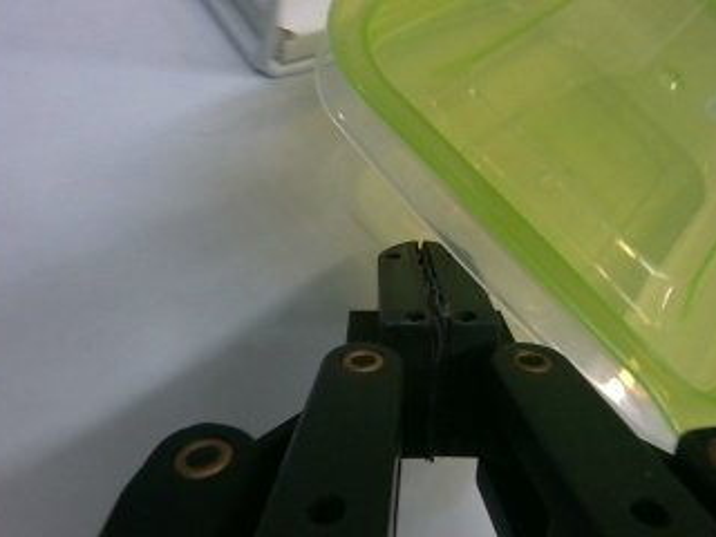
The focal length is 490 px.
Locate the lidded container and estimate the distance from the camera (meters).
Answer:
(580, 191), 0.159 meters

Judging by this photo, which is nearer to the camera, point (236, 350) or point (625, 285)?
point (236, 350)

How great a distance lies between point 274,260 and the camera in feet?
0.395

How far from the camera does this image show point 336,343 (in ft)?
0.381

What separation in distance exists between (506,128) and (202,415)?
129mm

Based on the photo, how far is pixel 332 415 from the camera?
0.062 m

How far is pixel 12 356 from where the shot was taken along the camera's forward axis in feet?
0.323

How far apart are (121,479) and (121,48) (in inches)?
4.31

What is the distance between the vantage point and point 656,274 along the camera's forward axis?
6.00 inches

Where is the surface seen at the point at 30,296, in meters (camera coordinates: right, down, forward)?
(-0.069, 0.006, 0.103)

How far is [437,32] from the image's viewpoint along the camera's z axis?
16.8cm

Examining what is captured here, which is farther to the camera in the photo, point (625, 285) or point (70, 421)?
point (625, 285)

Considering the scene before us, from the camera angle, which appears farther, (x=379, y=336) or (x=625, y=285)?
(x=625, y=285)

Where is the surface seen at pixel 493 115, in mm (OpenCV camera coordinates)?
(46, -52, 164)

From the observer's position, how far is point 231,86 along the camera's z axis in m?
0.138

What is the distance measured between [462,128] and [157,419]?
12.3 centimetres

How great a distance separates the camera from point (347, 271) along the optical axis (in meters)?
0.124

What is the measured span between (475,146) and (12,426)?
0.140 metres
